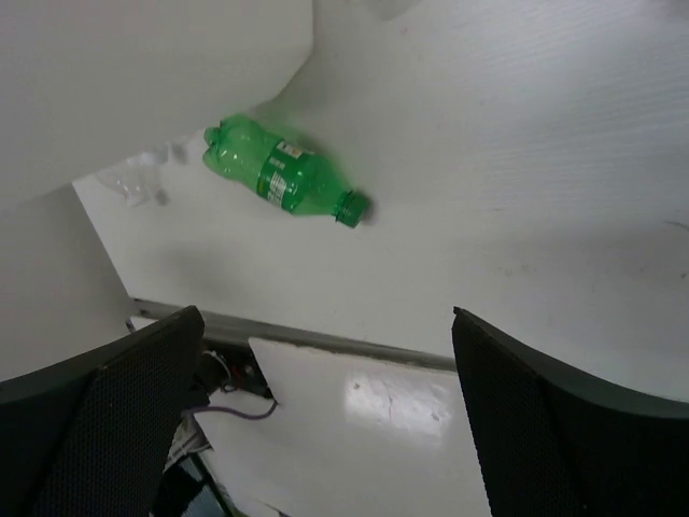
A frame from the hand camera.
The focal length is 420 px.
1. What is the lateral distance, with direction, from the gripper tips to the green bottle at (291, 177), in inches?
Roughly 1.7 in left for the green bottle at (291, 177).
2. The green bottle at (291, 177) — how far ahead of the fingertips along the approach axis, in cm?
21.0 cm from the fingertips.
